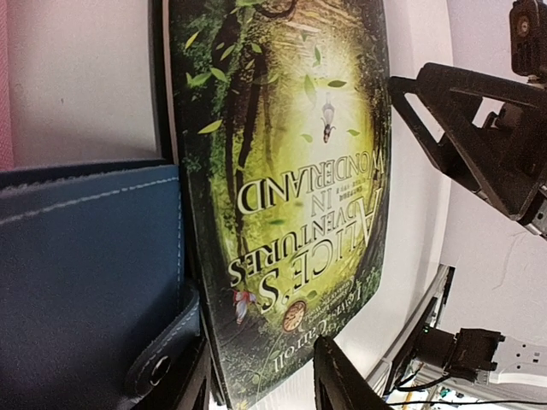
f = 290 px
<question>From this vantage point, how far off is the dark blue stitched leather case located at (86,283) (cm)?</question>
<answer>5.7 centimetres</answer>
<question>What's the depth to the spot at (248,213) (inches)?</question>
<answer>3.8 inches</answer>
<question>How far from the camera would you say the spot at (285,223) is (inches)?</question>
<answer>4.4 inches</answer>
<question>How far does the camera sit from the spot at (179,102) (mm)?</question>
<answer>72 millimetres</answer>
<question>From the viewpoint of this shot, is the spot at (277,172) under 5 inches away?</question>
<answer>Yes</answer>
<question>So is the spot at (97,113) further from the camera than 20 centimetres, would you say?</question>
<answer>No</answer>
